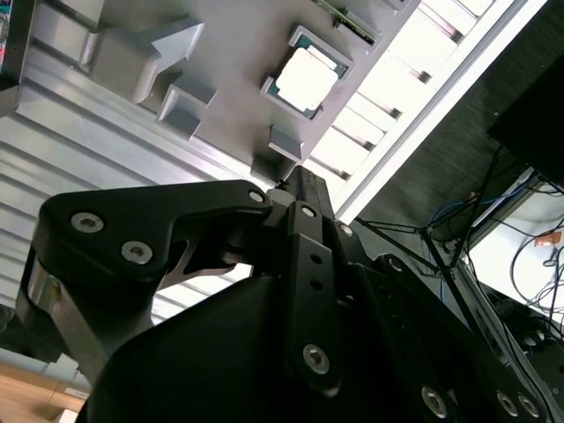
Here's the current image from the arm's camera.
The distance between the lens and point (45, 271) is 74 mm.
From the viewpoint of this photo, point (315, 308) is 75 mm away.
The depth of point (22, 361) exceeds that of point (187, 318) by 767 mm.
